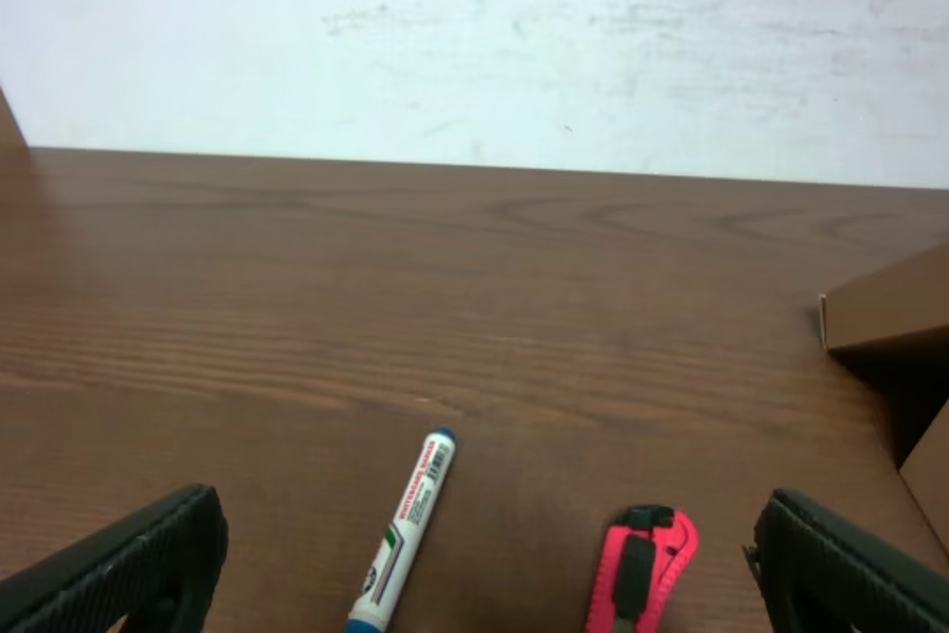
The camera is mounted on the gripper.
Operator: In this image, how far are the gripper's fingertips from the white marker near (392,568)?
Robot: 15.3 cm
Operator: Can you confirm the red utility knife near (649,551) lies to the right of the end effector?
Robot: yes
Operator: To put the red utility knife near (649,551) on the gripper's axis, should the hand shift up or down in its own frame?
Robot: down
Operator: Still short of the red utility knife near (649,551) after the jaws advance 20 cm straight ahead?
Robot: no
